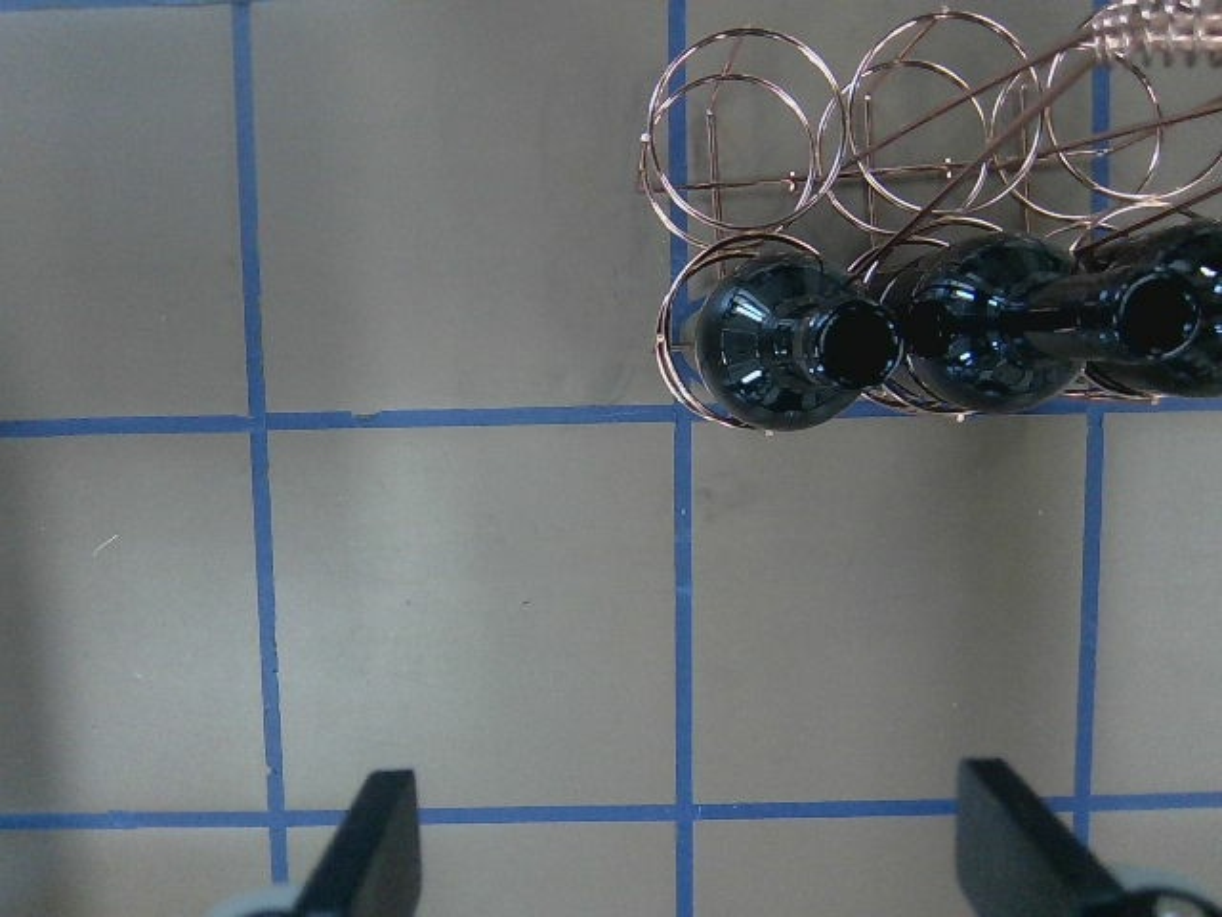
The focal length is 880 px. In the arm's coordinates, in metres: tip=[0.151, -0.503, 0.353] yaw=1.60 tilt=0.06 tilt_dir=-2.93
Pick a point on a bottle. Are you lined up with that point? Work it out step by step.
Bottle: at (1003, 325)
Going straight down, the gripper lands at: (646, 538)
Gap right in the picture ≈ 0.128 m
Gap up in the picture ≈ 0.098 m
Picture right, in the arm's axes = (cos(yaw), sin(yaw)) = (cos(1.60), sin(1.60)) = (-0.029, 1.000)
Picture up, in the arm's axes = (-sin(yaw), cos(yaw)) = (-1.000, -0.029)
Move = gap right × picture right + gap up × picture up = 0.128 × (-0.029, 1.000) + 0.098 × (-1.000, -0.029) = (-0.102, 0.125) m
New position = tip + move = (0.151, -0.503) + (-0.102, 0.125) = (0.049, -0.378) m
Distance to move = √((-0.102)² + 0.125²) = 0.161 m
Lined up (within 0.02 m)? 0.161 ≥ 0.02, so no
